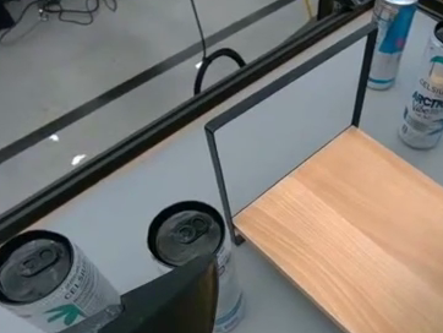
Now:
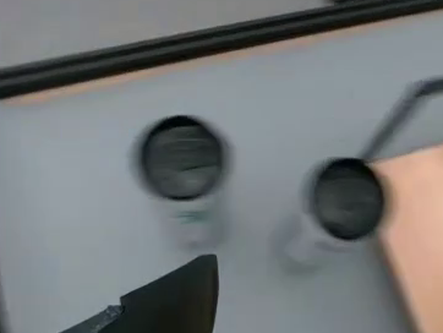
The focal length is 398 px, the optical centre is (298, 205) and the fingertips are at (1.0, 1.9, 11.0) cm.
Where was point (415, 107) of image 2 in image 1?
[217, 142]
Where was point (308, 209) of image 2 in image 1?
[154, 257]
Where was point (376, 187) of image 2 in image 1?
[212, 213]
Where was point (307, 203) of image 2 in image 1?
[153, 253]
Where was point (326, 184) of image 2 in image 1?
[159, 231]
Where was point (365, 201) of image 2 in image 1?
[206, 228]
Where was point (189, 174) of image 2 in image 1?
[42, 275]
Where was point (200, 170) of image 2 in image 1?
[51, 268]
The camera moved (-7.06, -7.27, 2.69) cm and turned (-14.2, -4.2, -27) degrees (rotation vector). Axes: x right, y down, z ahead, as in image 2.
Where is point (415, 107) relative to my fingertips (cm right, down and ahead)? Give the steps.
In image 1: (217, 142)
Lens distortion: small
Without the rotation = (217, 142) rotated by (14.2, 4.2, 27) degrees = (305, 13)
Parallax in x = 305 - 415 = -110 px
Pixels from centre = 305 - 298 = 7 px
Depth = (focal length × move right - pixels from centre × move ahead) / parallax = (398 × (-7.06) - 7 × 2.69) / (-110) = (-2809.88 - 18.83) / (-110) = -2828.71 / (-110) = 25.7 cm
Right of the camera = (x - centre x) × depth / focal length = (415 - 298) × 25.7 / 398 = 7.6 cm
Down from the camera = (y - centre y) × depth / focal length = (107 - 205) × 25.7 / 398 = -6.3 cm
From the fingertips = (right, down, depth) - fingertips = (7.6, -6.3, 25.7) - (1.0, 1.9, 11.0) = (6.6, -8.2, 14.7) cm
Would closing now pinch that exact spot? no
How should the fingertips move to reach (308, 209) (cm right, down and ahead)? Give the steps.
In image 1: (154, 257)
Lens distortion: small
Without the rotation = (154, 257) rotated by (14.2, 4.2, 27) degrees = (198, 97)
Parallax in y = 97 - 209 = -112 px
Pixels from centre = 97 - 205 = -108 px
Depth = (focal length × move down - pixels from centre × move ahead) / parallax = (398 × (-7.27) - (-108) × 2.69) / (-112) = (-2893.46 - (-290.52)) / (-112) = -2602.94 / (-112) = 23.2 cm
Right of the camera = (x - centre x) × depth / focal length = (308 - 298) × 23.2 / 398 = 0.6 cm
Down from the camera = (y - centre y) × depth / focal length = (209 - 205) × 23.2 / 398 = 0.2 cm
From the fingertips = (right, down, depth) - fingertips = (0.6, 0.2, 23.2) - (1.0, 1.9, 11.0) = (-0.4, -1.7, 12.2) cm
Would closing now pinch that exact spot? no
